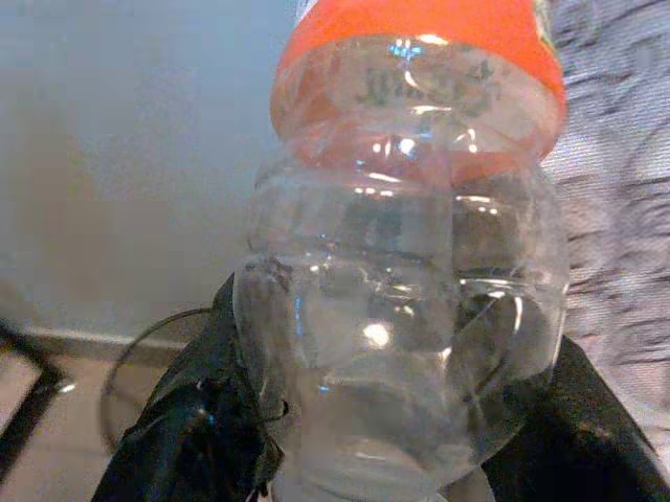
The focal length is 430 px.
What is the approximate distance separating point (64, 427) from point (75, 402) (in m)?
0.046

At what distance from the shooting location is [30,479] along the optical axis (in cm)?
76.9

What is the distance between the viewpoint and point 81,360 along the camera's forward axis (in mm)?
876

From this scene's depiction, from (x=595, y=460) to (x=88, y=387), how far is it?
97.7cm

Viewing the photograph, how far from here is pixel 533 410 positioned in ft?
0.211

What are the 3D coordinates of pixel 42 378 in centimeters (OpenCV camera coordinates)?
(-58.4, 26.2, 84.2)

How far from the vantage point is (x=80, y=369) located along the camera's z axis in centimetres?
86.6

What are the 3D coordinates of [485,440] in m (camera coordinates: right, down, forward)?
(0.023, 0.030, 0.066)

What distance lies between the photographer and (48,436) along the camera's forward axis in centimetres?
80.0

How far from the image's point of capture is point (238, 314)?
6.9 cm

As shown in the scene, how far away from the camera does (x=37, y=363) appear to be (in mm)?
831

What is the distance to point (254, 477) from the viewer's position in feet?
0.214

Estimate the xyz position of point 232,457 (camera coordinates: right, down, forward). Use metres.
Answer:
(-0.015, 0.031, 0.063)

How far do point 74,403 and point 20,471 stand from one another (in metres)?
0.133

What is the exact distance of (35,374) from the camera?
2.784 ft
